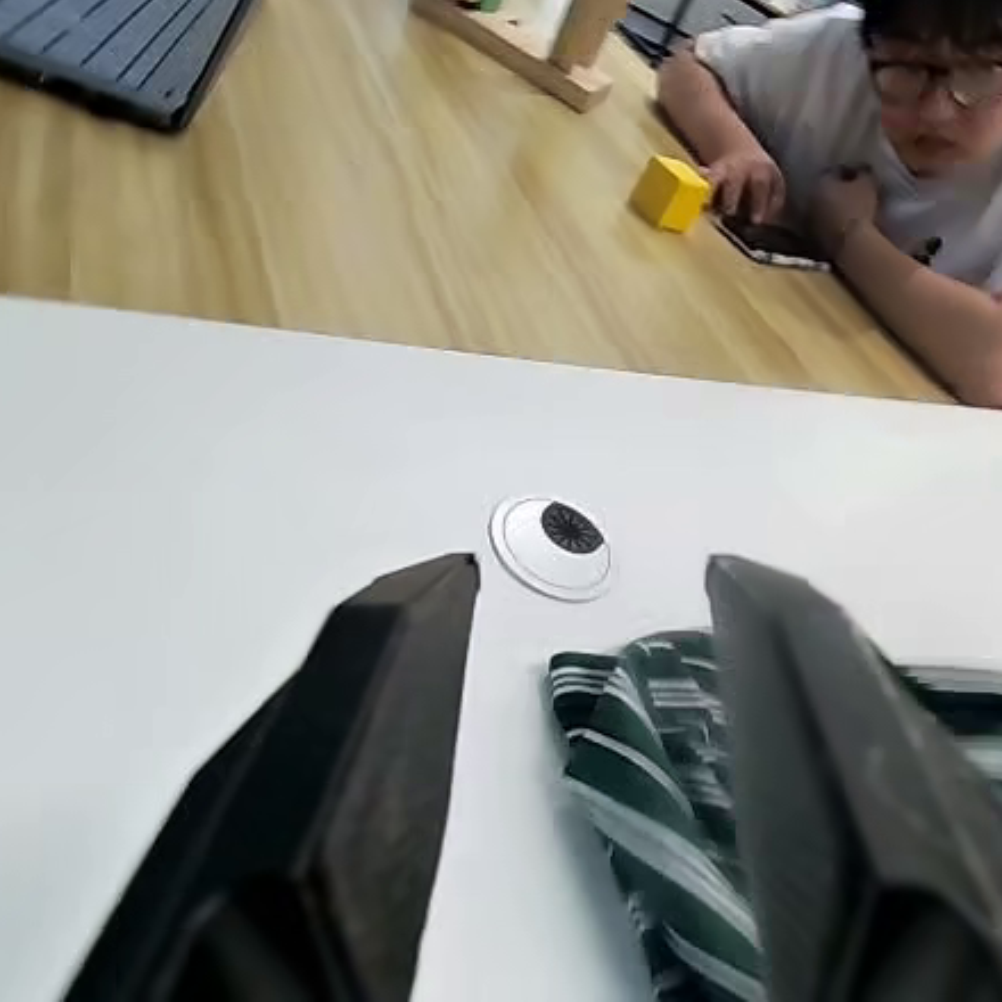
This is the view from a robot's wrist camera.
the yellow block at (x=672, y=192) width across (millimetres)	66
